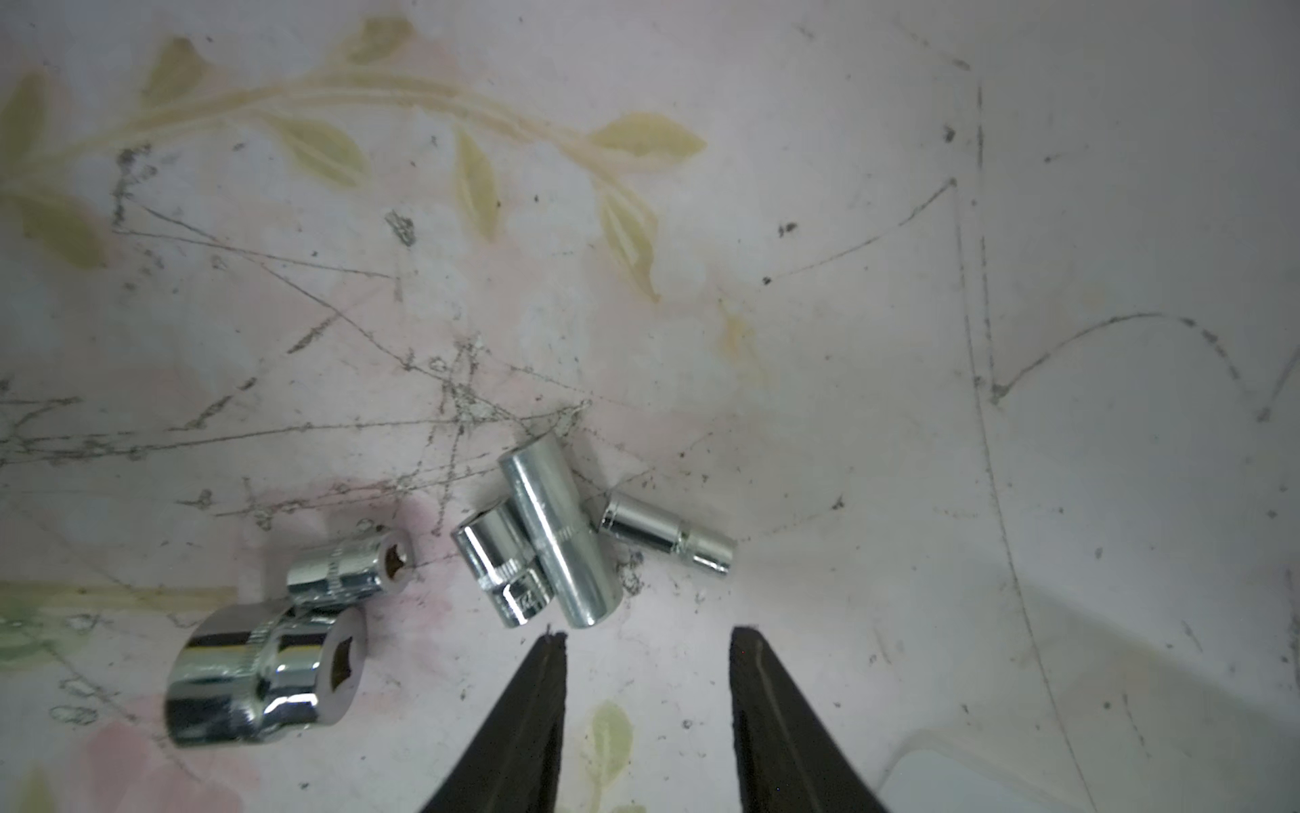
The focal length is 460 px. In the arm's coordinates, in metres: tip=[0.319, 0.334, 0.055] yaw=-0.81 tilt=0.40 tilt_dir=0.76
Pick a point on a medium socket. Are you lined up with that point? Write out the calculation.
Medium socket: pixel (562, 534)
Spot straight below the gripper: (645, 571)
Offset right in the image ~ -0.022 m
Offset up in the image ~ 0.016 m
Image right, in the arm's axes = (cos(yaw), sin(yaw)) = (cos(-0.81), sin(-0.81)) = (0.689, -0.724)
Image up, in the arm's axes = (-sin(yaw), cos(yaw)) = (0.724, 0.689)
Move = offset right * image right + offset up * image up = -0.022 * (0.689, -0.724) + 0.016 * (0.724, 0.689) = (-0.004, 0.027) m
Target = tip + move = (0.319, 0.334) + (-0.004, 0.027) = (0.315, 0.361) m
Distance to move = sqrt((-0.004)**2 + 0.027**2) = 0.027 m
Lined up (within 0.02 m)? 0.027 >= 0.02, so no
